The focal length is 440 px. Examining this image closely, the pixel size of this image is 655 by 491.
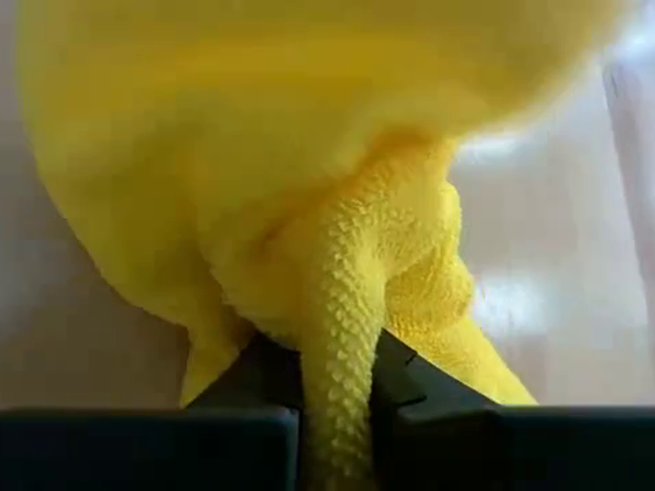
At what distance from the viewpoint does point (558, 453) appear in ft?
0.125

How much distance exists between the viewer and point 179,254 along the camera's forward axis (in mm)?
99

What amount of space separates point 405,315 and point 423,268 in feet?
0.040

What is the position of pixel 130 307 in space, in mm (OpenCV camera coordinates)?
(-50, 16, 109)

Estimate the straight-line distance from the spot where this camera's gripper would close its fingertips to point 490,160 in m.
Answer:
0.117

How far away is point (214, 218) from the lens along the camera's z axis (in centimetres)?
9.1

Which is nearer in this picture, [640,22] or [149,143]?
[149,143]

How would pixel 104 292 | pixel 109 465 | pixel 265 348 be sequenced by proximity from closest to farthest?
pixel 109 465 < pixel 265 348 < pixel 104 292

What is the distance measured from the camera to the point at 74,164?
0.095 meters

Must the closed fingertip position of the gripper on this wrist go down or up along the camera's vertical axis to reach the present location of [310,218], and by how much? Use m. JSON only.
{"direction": "up", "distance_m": 0.023}

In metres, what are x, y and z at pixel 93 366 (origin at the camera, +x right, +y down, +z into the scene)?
(-0.057, 0.029, 0.102)

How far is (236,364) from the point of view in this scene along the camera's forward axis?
0.070 m

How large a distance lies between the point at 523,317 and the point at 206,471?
0.169 metres

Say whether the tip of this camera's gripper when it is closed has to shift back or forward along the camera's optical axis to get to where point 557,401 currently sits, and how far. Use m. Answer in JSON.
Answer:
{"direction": "forward", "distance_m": 0.073}

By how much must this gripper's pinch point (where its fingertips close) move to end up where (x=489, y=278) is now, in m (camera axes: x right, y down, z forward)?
(0.061, -0.006, 0.066)

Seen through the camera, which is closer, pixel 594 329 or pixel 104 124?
pixel 104 124

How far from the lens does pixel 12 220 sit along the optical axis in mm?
99

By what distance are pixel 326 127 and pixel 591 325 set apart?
0.171 metres

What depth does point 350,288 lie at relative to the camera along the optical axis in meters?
0.076

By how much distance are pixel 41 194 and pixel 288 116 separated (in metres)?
0.066

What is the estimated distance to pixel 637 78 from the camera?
0.268 meters

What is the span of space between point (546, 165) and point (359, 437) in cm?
18.1

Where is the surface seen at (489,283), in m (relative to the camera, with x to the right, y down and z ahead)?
(0.061, 0.014, 0.176)

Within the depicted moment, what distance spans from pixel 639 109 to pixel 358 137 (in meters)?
0.245

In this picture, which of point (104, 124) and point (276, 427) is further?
point (104, 124)

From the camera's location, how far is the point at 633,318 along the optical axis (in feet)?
0.718

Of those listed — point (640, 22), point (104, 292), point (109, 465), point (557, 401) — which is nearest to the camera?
point (109, 465)
